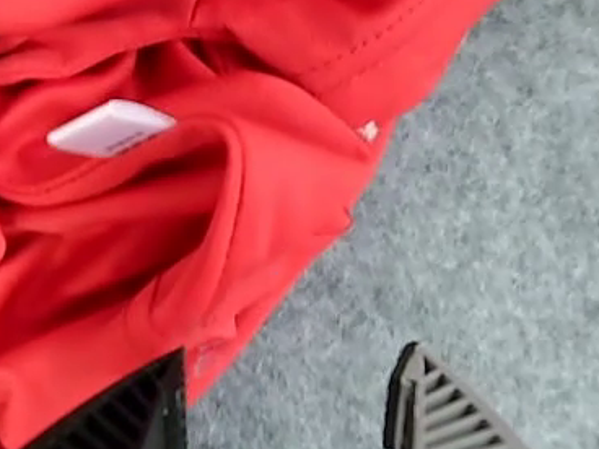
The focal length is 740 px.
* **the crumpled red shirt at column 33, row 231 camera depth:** 0.16 m
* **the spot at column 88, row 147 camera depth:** 0.16 m
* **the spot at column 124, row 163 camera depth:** 0.16 m
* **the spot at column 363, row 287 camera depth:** 0.19 m
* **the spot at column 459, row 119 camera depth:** 0.20 m
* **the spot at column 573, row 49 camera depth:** 0.21 m
